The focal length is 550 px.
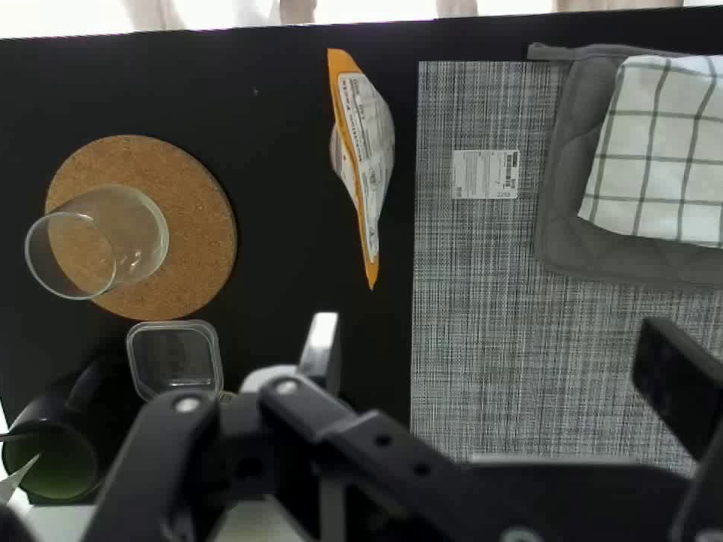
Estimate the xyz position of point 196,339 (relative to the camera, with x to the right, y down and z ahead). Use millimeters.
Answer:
(-169, 71, 574)

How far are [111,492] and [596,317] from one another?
532mm

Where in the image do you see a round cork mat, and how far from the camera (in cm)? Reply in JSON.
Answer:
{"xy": [199, 225], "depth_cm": 53.3}

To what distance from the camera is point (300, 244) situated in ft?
1.77

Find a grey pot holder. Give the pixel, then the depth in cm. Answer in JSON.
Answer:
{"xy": [617, 260], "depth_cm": 51.4}

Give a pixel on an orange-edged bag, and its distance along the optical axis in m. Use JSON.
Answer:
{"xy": [368, 150], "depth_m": 0.378}

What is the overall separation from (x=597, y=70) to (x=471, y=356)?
29.2 cm

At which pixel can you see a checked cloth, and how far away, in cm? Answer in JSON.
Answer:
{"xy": [715, 158], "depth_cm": 45.8}

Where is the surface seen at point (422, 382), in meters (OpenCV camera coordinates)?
(0.064, 0.118, 0.579)

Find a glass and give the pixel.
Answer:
[102, 241]

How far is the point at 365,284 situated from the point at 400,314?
1.86 inches

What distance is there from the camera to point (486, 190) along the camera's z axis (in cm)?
51.1

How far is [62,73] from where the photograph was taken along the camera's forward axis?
1.656ft

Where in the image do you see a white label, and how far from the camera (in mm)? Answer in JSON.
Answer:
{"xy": [486, 174], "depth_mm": 507}

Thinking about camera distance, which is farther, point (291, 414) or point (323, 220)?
point (323, 220)

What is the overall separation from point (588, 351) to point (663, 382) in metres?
0.44

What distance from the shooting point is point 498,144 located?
1.634ft

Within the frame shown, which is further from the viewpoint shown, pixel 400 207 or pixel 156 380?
pixel 156 380

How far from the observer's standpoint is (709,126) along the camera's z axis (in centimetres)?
45.0

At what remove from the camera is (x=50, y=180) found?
1.757 ft

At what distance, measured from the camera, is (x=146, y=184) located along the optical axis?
1.718 feet

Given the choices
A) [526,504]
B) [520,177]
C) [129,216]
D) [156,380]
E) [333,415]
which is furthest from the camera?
[156,380]

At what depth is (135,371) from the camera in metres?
0.56
